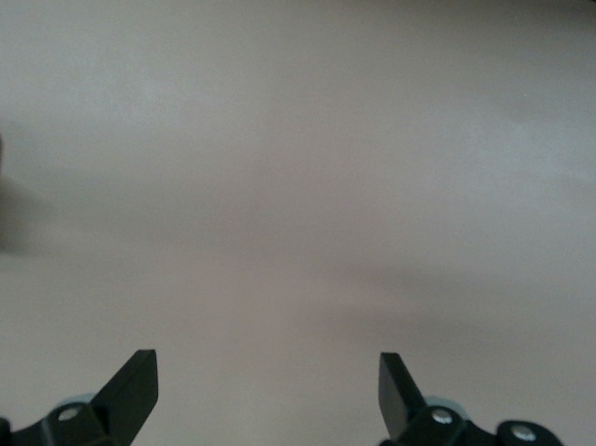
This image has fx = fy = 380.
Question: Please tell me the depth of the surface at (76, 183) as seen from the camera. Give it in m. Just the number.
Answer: 0.535

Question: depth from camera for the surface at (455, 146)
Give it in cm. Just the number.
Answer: 54.6

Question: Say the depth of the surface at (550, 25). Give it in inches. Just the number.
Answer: 20.7

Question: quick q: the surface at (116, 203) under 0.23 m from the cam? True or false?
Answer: False.

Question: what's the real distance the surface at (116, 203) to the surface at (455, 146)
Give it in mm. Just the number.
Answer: 496

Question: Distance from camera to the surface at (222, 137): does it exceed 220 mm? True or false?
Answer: True.

